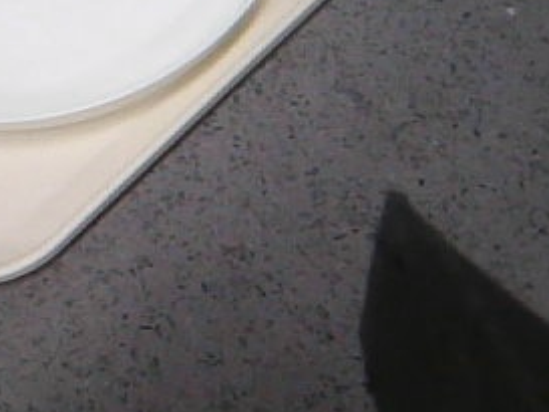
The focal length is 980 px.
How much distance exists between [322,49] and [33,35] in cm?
9.7

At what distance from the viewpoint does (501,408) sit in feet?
0.299

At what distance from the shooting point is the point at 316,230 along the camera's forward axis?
298 millimetres

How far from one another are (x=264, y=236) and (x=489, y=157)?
73 millimetres

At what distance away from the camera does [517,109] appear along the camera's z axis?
0.315m

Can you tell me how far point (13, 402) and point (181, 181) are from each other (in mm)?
80

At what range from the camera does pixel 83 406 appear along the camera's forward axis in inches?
10.84

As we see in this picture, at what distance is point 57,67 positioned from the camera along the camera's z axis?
0.316 meters

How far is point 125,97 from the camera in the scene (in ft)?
0.992

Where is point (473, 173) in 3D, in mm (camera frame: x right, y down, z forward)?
(59, -10, 306)

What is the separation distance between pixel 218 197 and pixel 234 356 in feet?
0.158

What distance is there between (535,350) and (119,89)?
0.774 feet

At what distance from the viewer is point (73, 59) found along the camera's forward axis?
318mm

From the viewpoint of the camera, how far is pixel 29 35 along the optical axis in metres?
0.322

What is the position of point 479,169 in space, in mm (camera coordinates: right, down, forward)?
(61, -11, 306)

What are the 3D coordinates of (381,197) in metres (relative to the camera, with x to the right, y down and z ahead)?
(0.032, -0.003, 0.302)

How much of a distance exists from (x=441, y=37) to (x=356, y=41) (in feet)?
0.089

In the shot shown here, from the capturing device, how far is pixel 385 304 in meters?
0.120
